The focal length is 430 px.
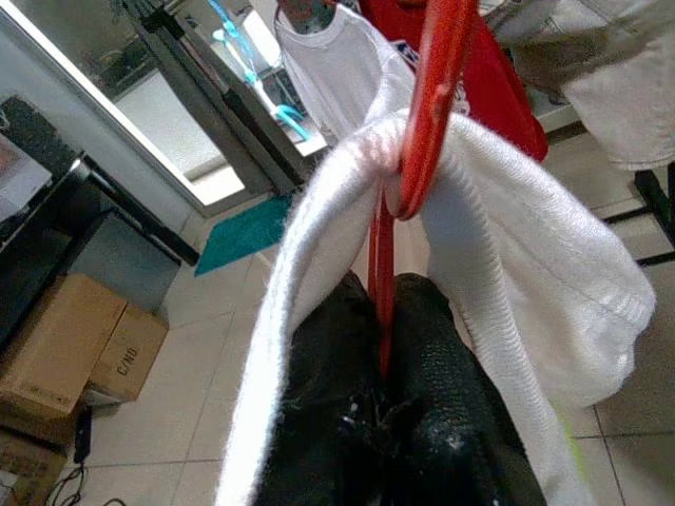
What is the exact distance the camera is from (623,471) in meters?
0.755

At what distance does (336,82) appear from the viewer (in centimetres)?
69.9

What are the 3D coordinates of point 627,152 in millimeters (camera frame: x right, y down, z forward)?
(454, -148, 663)

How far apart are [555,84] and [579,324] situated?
69.4 centimetres

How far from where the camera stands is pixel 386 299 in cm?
7.7

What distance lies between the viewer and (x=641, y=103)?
0.611 metres

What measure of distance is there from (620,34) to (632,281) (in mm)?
585

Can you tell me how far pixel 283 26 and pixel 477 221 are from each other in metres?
0.721

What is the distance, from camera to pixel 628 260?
0.114 metres

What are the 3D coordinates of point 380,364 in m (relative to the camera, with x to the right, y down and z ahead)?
(0.007, 0.018, 0.066)

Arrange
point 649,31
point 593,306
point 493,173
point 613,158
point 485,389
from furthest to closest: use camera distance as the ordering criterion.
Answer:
point 613,158, point 649,31, point 593,306, point 493,173, point 485,389

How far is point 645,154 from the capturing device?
2.114 ft

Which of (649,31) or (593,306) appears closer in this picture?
(593,306)

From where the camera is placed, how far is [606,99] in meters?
0.645

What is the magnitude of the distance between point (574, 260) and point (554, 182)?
0.083 feet

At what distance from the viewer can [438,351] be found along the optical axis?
0.065 m

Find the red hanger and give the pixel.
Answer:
[427, 117]

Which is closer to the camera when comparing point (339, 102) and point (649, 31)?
point (649, 31)
